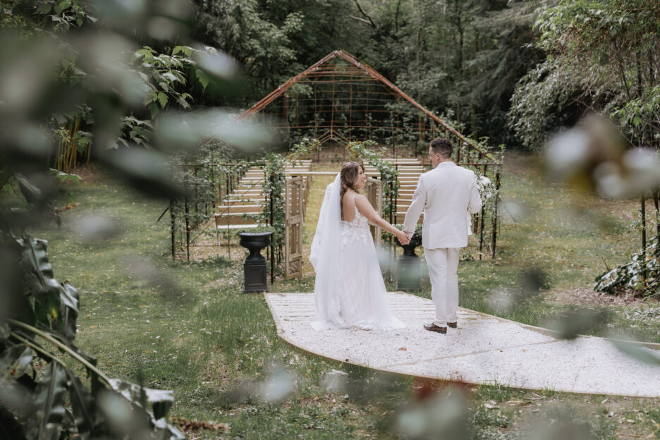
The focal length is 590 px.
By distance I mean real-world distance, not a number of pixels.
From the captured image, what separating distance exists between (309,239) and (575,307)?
36.7 feet

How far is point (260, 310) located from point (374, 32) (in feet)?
74.4

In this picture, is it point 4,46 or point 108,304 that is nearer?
point 4,46

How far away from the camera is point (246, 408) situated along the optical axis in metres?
1.46

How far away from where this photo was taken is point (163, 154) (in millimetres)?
392

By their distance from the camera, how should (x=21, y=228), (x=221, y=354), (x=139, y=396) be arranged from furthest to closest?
(x=221, y=354)
(x=139, y=396)
(x=21, y=228)

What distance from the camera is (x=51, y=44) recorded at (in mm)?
339

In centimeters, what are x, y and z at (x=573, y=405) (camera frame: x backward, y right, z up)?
(-58, 24, -18)

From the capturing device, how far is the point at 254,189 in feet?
37.6

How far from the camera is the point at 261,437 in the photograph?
297 centimetres

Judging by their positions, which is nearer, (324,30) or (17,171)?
(17,171)

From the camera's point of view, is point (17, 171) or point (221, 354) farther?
point (221, 354)

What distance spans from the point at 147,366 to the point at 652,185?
14.0 feet

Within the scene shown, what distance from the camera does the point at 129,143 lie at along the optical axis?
1.32 ft

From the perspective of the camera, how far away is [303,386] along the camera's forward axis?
3676 millimetres

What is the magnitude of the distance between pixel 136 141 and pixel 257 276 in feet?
24.2

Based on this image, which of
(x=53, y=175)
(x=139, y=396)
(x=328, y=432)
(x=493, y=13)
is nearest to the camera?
(x=53, y=175)

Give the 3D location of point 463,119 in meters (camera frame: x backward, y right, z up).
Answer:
(-23.41, 5.26, 3.96)

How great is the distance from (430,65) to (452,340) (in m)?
21.3

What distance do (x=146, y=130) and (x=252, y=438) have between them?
9.19 feet

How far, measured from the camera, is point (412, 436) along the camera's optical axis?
1.40 feet

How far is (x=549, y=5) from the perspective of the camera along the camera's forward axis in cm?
136

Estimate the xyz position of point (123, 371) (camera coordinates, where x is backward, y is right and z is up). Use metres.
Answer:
(-4.33, -1.51, -1.11)
